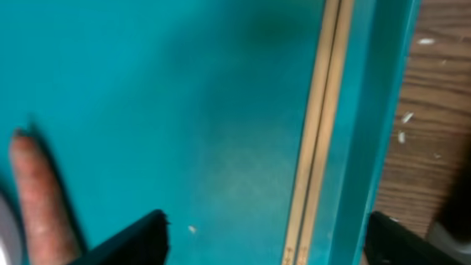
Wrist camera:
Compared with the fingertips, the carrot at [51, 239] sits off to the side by 13.5cm to the left.
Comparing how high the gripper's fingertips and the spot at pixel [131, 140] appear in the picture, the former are lower.
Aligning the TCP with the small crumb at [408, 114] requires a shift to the right.
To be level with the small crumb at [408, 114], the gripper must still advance 6.2cm.
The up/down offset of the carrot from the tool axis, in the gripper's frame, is 6.4cm down.
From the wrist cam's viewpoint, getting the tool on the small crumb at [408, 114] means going up.
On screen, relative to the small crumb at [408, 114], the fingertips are lower.
